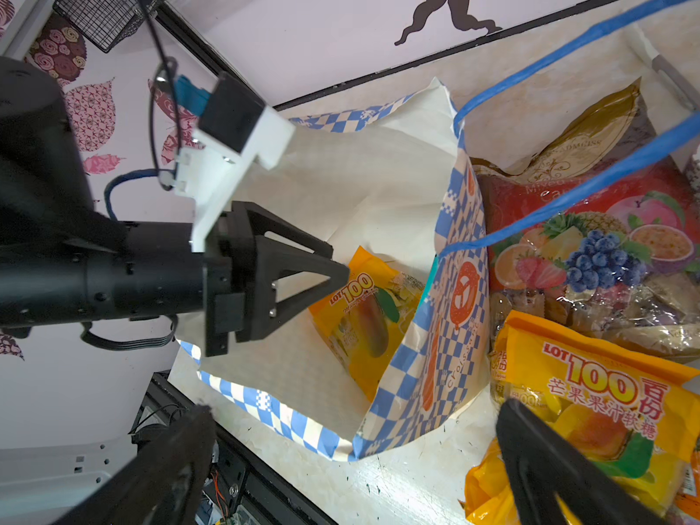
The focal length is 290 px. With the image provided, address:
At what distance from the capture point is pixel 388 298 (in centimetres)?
39.6

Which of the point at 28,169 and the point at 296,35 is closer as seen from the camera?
the point at 28,169

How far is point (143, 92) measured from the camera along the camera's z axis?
2.146 ft

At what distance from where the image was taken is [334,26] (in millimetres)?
587

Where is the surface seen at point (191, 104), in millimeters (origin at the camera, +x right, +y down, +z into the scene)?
(-85, -80, 157)

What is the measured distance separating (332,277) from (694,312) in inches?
11.38

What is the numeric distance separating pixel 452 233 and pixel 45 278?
21.3cm

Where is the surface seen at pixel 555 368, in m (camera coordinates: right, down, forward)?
(0.157, 0.075, 0.225)

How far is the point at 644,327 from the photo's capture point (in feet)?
0.809

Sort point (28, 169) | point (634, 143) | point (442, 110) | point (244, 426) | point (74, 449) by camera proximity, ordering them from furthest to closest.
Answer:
point (244, 426) > point (74, 449) > point (634, 143) > point (442, 110) > point (28, 169)

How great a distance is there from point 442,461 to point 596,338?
0.661ft

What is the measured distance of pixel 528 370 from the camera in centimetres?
23.1

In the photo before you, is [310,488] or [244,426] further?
[244,426]

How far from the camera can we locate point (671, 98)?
12.20 inches

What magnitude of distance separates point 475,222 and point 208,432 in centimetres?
19.3

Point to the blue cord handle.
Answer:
[628,164]

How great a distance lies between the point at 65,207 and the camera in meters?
0.137

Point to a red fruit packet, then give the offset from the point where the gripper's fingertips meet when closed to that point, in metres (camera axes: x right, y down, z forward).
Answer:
(605, 254), offset (0.230, -0.053, 0.164)

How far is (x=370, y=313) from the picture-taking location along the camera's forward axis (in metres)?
0.389
